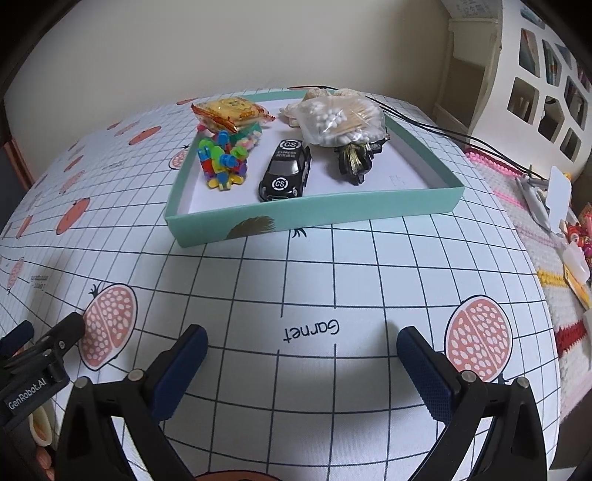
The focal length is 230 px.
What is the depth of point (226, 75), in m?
0.403
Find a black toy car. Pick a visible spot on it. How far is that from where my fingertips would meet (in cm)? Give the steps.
Where the fingertips would meet: pixel (301, 323), depth ≈ 12.9 cm
Black toy car: pixel (284, 179), depth ≈ 15.5 cm
Ahead = object depth − fingertip depth = 15.5 − 12.9 = 2.6 cm
Right of the fingertips ≈ -1.2 cm
Down from the fingertips ≈ -9.4 cm
Straight-line distance = √(ahead² + right² + down²) = √(2.6² + (-1.2)² + (-9.4)²) = 9.8 cm
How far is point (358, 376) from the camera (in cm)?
10.1
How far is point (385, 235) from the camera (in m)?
0.154
